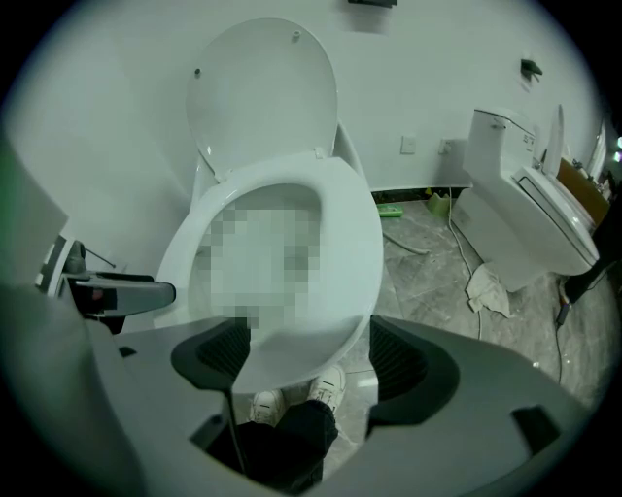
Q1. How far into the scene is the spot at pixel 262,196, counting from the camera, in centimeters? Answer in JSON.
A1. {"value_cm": 32.5}

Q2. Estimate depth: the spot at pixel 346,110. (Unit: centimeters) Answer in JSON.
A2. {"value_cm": 46.8}

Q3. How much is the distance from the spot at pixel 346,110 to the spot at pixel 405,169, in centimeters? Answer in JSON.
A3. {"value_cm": 43.9}

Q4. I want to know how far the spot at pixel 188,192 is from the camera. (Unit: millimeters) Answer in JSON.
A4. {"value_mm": 707}

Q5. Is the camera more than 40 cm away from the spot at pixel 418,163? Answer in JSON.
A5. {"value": true}

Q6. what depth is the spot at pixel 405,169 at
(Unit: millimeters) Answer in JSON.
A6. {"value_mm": 659}

